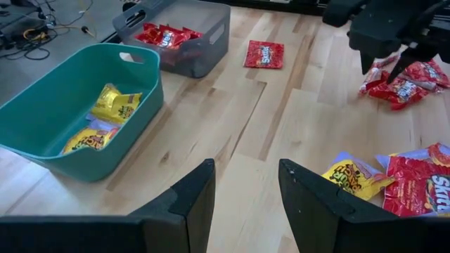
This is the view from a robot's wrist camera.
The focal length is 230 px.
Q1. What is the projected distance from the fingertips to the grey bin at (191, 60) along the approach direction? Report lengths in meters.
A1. 0.309 m

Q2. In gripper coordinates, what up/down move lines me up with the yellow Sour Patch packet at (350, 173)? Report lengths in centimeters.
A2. down by 7.8 cm

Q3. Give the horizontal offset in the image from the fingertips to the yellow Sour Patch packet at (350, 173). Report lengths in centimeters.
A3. right by 12.8 cm

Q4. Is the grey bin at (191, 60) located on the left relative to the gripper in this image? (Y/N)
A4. Y

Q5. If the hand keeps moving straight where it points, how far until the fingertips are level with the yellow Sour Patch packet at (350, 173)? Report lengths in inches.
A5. 4.9 in

